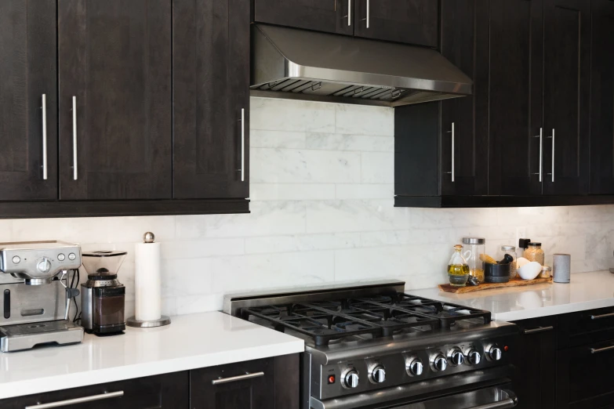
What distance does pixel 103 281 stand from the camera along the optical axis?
2469mm

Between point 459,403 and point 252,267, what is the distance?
42.5 inches

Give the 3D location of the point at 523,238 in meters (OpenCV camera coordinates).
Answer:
(1.33, 0.21, 4.07)

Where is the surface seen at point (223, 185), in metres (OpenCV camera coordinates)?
(-0.33, -0.07, 2.59)

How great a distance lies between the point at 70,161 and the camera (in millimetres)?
2250

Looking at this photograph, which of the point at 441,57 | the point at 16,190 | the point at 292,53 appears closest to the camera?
the point at 16,190

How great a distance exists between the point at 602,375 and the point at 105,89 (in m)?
2.81

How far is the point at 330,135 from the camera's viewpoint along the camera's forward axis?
130 inches

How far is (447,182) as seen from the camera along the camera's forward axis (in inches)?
128

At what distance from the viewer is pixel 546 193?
3594 millimetres

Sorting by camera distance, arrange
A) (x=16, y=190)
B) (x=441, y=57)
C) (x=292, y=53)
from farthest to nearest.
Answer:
(x=441, y=57), (x=292, y=53), (x=16, y=190)

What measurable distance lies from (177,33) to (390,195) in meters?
1.52

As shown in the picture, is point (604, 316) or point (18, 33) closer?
point (18, 33)

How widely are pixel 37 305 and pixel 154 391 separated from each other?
556 millimetres

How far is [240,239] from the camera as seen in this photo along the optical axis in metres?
3.04

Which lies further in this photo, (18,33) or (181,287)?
(181,287)

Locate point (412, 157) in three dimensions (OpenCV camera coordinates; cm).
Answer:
(54, -24, 342)

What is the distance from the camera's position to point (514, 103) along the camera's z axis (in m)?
3.46

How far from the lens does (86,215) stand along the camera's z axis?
90.4 inches

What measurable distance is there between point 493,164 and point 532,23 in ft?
2.63

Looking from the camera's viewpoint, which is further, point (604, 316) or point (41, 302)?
point (604, 316)

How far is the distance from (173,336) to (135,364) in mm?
412

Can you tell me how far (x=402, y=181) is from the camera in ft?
11.4
